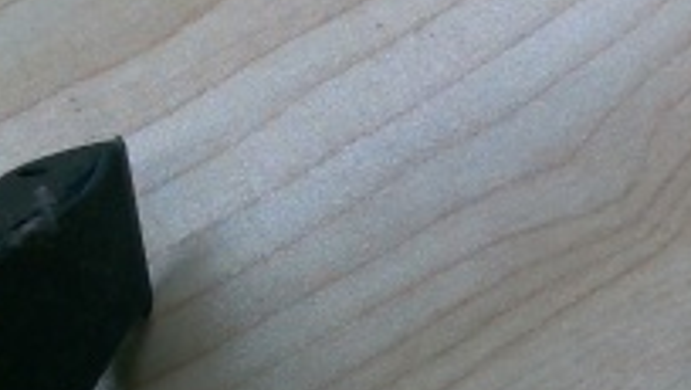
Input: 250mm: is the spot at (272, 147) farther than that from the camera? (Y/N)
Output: N
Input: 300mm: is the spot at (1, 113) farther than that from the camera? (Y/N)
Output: N
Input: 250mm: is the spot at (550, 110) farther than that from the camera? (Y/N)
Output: N
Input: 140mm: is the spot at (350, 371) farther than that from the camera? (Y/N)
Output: N
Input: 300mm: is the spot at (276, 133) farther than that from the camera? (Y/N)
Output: N
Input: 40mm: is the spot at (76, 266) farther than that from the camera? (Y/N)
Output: Y
